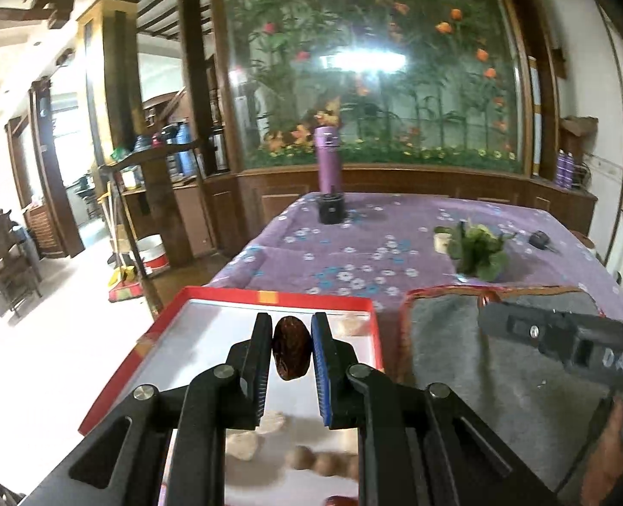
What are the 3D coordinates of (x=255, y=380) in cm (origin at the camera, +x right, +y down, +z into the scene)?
(-1.7, 4.0, 7.5)

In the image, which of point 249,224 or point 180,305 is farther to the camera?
point 249,224

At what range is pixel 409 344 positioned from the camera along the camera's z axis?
276 millimetres

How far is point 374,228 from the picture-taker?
1.931 feet

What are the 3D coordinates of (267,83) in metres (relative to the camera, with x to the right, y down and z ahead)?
(-0.238, -0.983, 1.294)

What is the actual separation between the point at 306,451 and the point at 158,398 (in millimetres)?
154

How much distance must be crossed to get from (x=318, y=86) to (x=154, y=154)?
93.3 centimetres

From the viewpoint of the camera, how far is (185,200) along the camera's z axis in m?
1.420

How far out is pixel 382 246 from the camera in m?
0.509

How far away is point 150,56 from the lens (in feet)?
9.494

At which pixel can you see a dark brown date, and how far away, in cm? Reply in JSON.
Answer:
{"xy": [290, 351], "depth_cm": 11.1}

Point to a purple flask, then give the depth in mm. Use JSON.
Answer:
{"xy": [329, 164], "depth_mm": 647}

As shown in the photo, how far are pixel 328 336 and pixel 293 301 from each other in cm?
24.5

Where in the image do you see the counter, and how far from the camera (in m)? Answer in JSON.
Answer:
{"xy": [347, 246], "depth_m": 0.520}

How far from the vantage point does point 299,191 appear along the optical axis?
1492 mm

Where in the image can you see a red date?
[341, 505]

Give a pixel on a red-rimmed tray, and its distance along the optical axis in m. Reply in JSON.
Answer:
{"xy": [370, 310], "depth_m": 0.315}

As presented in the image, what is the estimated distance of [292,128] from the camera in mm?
1386

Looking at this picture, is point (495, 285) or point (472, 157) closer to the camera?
point (495, 285)

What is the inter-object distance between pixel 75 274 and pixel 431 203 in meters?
3.290

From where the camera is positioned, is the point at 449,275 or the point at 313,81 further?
the point at 313,81

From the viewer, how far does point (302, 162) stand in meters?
1.453
